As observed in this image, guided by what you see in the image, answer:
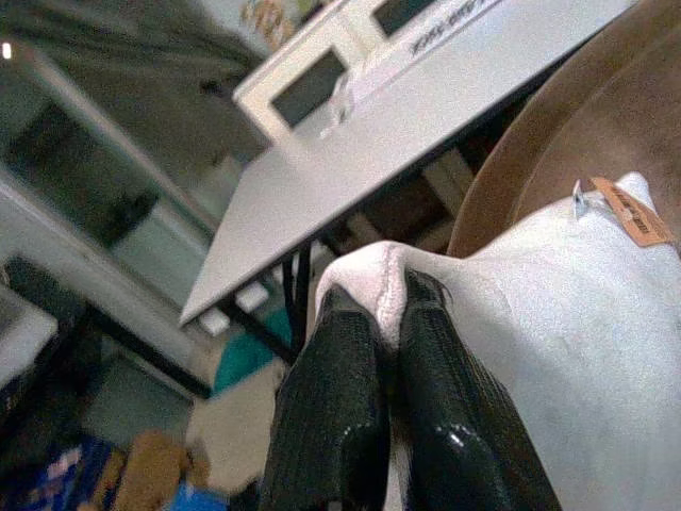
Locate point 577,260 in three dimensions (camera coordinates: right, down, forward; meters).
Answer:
(0.089, 0.002, 0.162)

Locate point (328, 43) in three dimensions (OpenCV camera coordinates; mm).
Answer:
(-33, -556, 1141)

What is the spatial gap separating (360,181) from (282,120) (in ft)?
2.130

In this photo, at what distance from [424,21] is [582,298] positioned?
90.9 cm

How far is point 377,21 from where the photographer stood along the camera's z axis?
1125 millimetres

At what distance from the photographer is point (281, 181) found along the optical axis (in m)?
0.962

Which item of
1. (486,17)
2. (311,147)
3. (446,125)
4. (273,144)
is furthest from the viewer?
(273,144)

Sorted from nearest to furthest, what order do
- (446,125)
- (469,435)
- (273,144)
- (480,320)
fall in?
(469,435)
(480,320)
(446,125)
(273,144)

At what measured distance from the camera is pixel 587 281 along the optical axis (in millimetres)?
147

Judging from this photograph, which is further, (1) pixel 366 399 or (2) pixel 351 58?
(2) pixel 351 58

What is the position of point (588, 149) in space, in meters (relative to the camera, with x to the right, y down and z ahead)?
(0.250, -0.106, 0.436)

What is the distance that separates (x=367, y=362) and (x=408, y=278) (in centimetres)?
2.6

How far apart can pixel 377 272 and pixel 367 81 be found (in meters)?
0.914

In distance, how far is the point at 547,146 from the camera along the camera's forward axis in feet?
1.507

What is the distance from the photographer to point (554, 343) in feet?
0.378

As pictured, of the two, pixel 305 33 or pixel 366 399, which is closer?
pixel 366 399

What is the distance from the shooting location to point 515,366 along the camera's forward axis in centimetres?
10.6

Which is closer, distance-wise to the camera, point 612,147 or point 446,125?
point 612,147

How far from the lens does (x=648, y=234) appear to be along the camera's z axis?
0.641 ft

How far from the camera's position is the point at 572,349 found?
0.117m

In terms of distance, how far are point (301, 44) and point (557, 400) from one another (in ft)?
3.924

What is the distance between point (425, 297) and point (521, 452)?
0.030 m

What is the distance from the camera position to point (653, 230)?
0.651 feet
